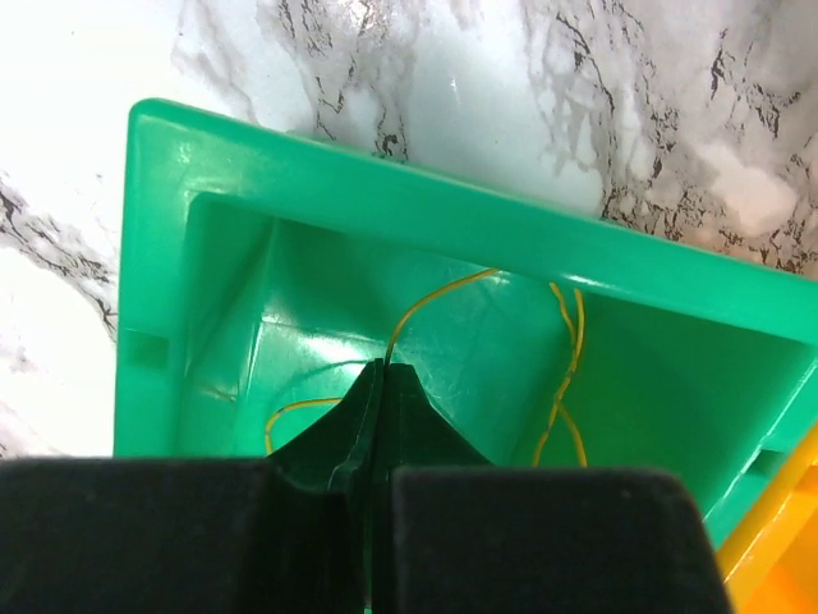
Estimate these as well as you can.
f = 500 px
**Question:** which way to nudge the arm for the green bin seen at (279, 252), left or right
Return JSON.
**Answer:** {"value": "left"}

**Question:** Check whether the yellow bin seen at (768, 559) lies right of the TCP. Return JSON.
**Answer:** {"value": true}

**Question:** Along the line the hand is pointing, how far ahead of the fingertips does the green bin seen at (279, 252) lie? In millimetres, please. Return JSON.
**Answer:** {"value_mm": 27}

